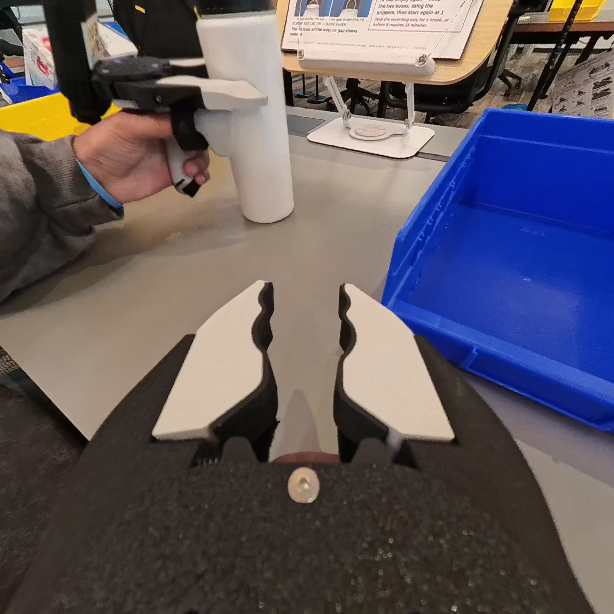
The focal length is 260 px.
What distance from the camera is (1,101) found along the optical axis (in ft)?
3.066

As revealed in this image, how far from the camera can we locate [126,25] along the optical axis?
144.6 cm

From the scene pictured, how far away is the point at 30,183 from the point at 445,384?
0.366 metres

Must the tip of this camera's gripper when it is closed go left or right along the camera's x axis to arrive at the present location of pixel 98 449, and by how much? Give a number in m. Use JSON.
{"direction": "left", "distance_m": 0.046}

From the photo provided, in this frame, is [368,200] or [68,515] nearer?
[68,515]

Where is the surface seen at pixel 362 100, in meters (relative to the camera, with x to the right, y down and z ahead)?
(0.552, -2.054, 2.563)

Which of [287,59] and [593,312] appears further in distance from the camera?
[287,59]

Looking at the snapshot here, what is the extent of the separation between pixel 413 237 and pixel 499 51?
184.1 centimetres

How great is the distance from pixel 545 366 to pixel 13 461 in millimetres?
395

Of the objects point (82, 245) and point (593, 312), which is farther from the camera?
point (82, 245)

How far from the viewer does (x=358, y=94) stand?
2560 millimetres

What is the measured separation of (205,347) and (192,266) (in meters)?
0.244

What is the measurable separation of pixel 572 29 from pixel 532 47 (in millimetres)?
4419

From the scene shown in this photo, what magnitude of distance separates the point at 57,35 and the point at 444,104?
5.956 feet

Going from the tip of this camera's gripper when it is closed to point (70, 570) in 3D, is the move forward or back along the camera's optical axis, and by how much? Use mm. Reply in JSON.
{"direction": "back", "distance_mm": 101}

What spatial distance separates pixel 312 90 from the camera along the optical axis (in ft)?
11.163

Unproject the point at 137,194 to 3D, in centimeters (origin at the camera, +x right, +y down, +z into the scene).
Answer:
(-19.0, -12.6, 28.8)

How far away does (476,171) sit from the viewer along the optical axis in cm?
33.1

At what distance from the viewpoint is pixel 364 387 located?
2.88 inches

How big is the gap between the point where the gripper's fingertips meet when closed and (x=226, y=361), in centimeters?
7.3

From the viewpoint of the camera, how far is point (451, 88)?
1.367m

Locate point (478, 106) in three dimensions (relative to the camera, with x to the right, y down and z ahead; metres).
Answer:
(1.782, -2.085, 2.681)

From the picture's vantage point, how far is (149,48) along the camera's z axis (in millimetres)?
1461

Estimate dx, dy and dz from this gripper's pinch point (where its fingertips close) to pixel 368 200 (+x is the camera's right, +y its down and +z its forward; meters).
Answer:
(0.089, -0.144, 0.231)

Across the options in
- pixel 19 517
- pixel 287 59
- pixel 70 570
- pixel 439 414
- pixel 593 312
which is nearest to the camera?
pixel 70 570

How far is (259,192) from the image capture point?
0.313m

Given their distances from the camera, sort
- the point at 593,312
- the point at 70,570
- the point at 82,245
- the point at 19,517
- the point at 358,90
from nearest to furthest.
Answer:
the point at 70,570
the point at 19,517
the point at 593,312
the point at 82,245
the point at 358,90
